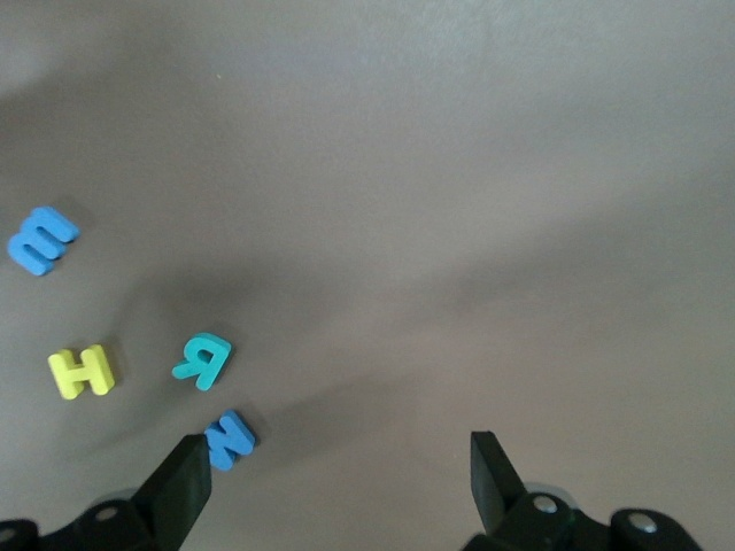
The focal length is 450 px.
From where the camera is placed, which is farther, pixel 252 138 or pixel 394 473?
pixel 394 473

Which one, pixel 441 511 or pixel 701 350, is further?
pixel 441 511

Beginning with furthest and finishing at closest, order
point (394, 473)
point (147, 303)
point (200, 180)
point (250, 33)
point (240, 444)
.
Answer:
point (394, 473) → point (240, 444) → point (147, 303) → point (200, 180) → point (250, 33)

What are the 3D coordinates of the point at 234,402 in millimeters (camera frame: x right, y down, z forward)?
(-89, 83, 293)

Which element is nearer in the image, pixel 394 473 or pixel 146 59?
pixel 146 59

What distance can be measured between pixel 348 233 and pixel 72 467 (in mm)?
252

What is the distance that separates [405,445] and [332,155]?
19.9 centimetres

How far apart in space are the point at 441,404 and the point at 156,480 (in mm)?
209

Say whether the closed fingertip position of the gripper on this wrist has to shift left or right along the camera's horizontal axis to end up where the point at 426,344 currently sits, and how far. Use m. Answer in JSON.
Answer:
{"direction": "right", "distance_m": 0.047}

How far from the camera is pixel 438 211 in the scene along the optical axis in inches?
10.21

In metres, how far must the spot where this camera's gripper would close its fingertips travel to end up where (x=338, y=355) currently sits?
0.121

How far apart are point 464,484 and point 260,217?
234 mm

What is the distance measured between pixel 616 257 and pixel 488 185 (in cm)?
9.3

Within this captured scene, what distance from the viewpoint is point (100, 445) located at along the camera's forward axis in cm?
29.9

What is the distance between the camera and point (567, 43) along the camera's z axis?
23.5 cm

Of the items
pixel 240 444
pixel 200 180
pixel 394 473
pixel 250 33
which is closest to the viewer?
pixel 250 33

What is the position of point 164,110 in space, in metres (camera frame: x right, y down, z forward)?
(-0.112, -0.091, 0.240)

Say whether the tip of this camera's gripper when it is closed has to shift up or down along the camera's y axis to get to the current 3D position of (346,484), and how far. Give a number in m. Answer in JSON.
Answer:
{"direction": "down", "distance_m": 0.088}

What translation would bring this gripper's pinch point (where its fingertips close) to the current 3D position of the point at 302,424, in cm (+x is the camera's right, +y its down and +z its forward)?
(-3.5, 3.9, 13.5)

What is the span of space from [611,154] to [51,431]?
395 millimetres

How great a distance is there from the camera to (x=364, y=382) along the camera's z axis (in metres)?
0.291

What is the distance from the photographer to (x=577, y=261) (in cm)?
27.0

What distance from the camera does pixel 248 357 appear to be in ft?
0.929

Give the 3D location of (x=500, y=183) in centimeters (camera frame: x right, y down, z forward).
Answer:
(7.5, -5.4, 25.6)

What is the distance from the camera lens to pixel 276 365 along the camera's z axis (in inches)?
11.24

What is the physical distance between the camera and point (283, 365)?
0.937ft

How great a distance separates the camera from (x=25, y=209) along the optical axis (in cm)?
25.3
